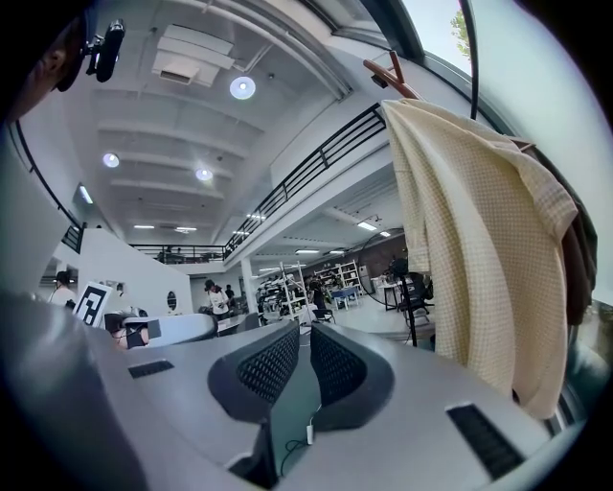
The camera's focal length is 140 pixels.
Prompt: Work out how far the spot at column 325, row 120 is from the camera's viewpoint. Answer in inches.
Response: 107.4

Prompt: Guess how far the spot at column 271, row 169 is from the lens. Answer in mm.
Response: 4132

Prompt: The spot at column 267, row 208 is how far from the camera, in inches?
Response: 170.8

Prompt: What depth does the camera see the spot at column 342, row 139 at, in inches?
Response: 93.6

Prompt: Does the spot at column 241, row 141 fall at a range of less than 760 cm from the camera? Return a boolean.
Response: True

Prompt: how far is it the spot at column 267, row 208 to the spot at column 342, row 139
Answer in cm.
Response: 286.7

